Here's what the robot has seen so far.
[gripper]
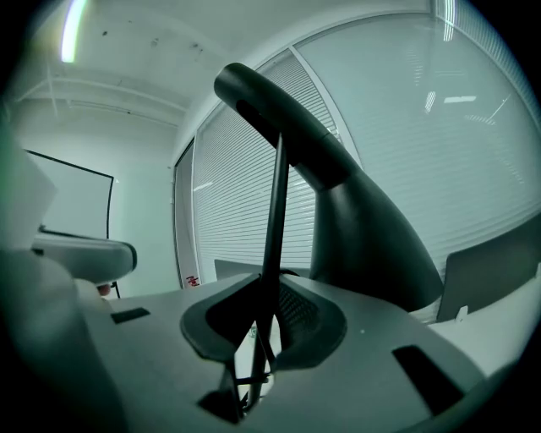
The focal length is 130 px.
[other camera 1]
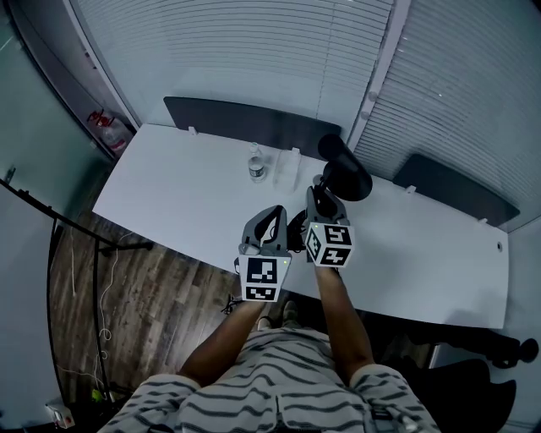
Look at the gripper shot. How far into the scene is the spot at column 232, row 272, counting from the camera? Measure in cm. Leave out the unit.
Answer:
70.0
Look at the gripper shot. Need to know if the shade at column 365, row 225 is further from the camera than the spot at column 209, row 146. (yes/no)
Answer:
No
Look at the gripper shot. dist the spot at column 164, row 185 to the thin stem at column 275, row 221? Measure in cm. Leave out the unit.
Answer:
226.6
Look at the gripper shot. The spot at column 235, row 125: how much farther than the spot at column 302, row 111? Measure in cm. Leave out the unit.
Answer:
66.7
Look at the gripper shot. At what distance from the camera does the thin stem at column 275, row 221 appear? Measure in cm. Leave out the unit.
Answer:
10.5
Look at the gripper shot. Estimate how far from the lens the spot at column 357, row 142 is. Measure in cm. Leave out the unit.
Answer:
36.7
